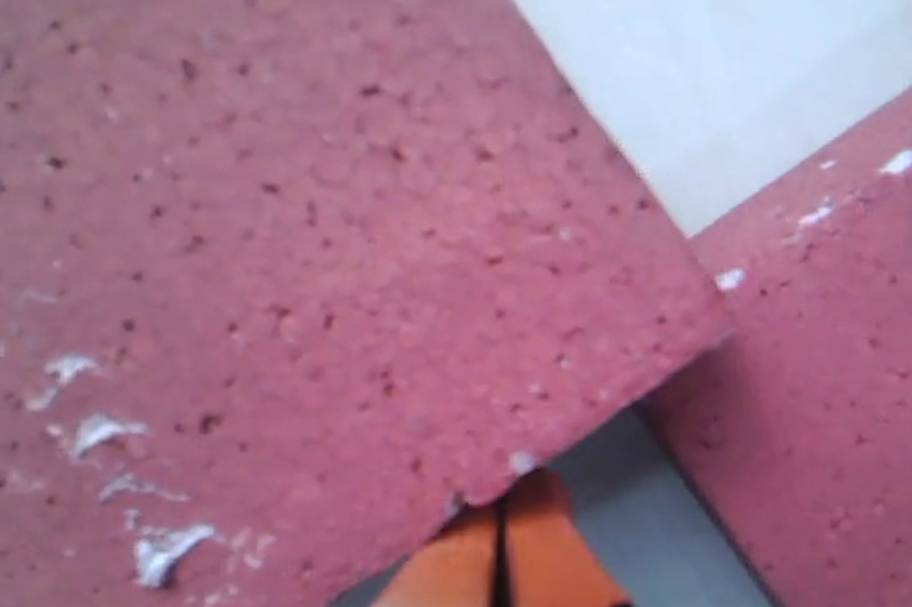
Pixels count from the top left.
> Left or right of the claw is the flecked brick at pixel 335,265? Reply in plain English.
For the flecked brick at pixel 335,265, it's left.
> how much up/down does the arm need to go, in the gripper's frame, to face the flecked brick at pixel 335,265 straight on
In millimeters, please. Reply in plain English.
You need 46 mm up.
